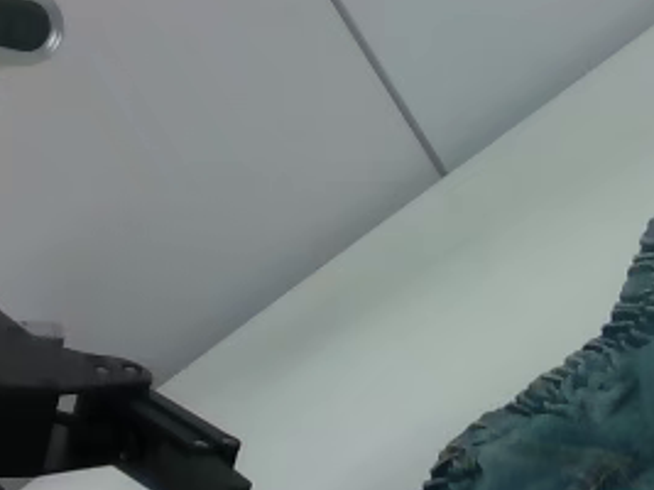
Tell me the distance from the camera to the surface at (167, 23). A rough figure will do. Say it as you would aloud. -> eighty-five centimetres
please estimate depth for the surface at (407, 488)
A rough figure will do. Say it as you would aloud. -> fifty-nine centimetres
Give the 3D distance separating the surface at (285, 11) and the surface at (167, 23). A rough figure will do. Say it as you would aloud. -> seven centimetres
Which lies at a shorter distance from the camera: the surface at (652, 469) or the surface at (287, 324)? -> the surface at (652, 469)
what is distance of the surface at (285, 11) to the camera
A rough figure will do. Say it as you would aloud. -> eighty-six centimetres
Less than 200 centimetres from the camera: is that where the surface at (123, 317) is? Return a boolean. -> true
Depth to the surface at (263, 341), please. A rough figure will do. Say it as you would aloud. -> eighty-four centimetres
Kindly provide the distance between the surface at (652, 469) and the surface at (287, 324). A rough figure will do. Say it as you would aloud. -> thirty-eight centimetres
